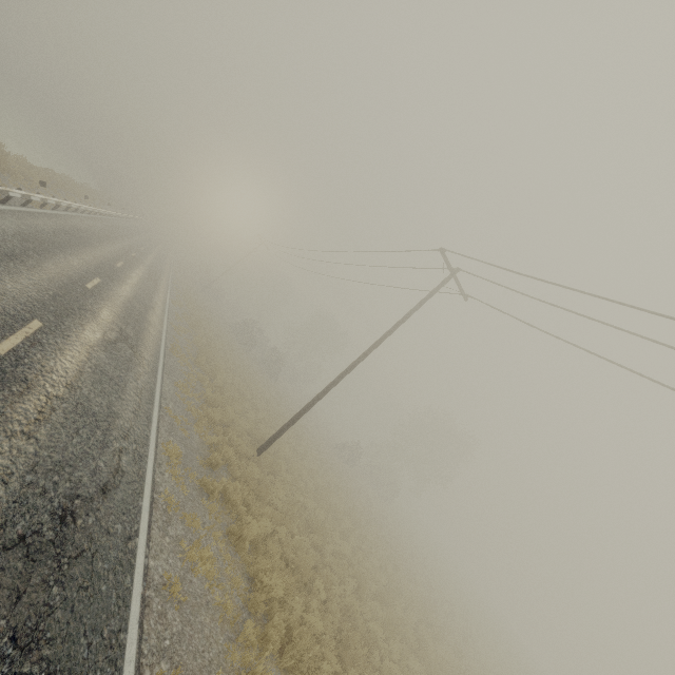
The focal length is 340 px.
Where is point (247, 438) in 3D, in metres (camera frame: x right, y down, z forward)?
(-4.08, 4.56, 15.27)

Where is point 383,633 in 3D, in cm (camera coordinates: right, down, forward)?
(152, 979, 1117)

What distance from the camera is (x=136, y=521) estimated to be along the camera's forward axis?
6.12m

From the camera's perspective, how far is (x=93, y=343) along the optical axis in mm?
9695

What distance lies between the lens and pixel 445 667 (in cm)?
1326

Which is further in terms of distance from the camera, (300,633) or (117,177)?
(117,177)

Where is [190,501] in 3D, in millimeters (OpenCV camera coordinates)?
(-3607, 4020, 8273)

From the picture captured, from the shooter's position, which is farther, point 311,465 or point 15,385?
point 311,465

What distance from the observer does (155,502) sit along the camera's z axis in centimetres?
714

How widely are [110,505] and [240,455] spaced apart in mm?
7609

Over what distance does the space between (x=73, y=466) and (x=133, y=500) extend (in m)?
1.28

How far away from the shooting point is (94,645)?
405 cm

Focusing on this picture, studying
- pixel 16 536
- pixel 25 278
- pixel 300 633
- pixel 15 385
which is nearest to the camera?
pixel 16 536

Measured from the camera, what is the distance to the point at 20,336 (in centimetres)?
717

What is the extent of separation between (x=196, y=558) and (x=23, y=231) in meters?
12.7

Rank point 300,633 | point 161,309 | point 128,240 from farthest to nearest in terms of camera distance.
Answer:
point 128,240, point 161,309, point 300,633

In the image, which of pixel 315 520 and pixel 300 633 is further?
pixel 315 520

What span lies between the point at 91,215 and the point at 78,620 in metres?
28.4

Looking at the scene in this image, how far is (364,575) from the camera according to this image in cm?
1398

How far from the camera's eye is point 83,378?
7.99 m

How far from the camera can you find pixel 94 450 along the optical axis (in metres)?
6.50
